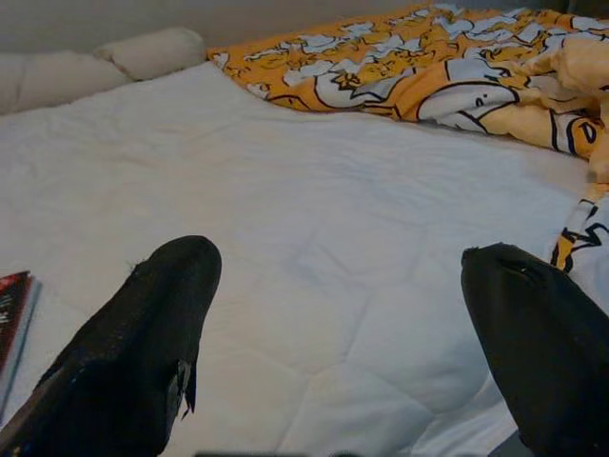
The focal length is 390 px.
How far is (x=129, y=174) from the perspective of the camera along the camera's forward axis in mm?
637

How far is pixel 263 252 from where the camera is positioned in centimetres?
44.4

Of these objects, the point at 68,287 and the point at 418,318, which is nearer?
the point at 418,318

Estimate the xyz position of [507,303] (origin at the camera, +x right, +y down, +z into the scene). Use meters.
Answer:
(0.042, 0.015, 0.080)

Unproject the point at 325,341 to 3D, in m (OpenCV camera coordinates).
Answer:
(0.017, 0.100, 0.350)

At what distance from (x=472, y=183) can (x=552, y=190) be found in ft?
0.294

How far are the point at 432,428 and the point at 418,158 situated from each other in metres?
0.363

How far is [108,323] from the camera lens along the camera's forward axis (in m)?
0.063

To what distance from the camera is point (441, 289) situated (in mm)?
376

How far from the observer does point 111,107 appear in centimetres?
91.8

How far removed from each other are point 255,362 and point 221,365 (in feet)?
0.101

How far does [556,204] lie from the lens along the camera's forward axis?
437mm

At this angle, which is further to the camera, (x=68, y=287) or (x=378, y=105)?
(x=378, y=105)

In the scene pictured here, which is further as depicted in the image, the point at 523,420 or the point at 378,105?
the point at 378,105

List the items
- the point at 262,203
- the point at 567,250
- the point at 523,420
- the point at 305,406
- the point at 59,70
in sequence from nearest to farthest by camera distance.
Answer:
the point at 523,420, the point at 305,406, the point at 567,250, the point at 262,203, the point at 59,70

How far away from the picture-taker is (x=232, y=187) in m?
0.563

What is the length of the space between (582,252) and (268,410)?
0.329 m

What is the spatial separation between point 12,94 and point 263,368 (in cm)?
103.9

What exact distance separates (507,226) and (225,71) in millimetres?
832

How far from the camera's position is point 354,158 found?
581 mm

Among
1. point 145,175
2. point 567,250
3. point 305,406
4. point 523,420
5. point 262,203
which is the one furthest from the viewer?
point 145,175

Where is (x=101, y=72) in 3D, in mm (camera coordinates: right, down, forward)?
(-554, -426, 1025)

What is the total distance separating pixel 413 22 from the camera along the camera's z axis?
1129 millimetres
